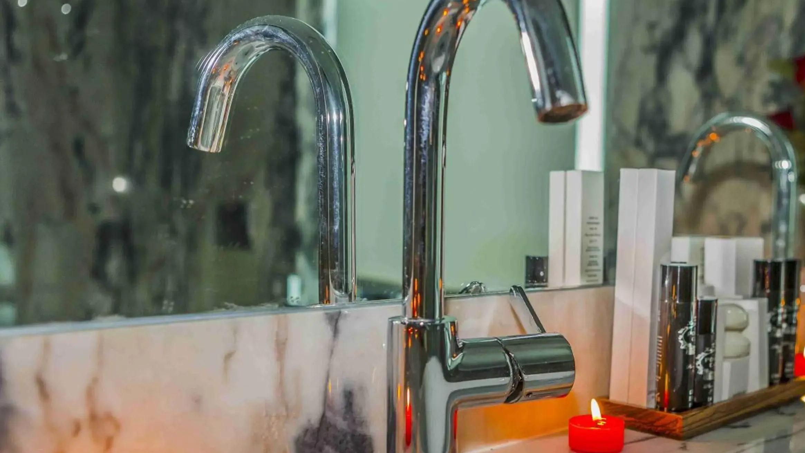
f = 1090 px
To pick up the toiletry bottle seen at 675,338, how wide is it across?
Something like 2.3 cm.
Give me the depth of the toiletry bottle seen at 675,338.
I'd estimate 67.2 cm.
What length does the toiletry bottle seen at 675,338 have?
Roughly 9.1 cm at its longest.
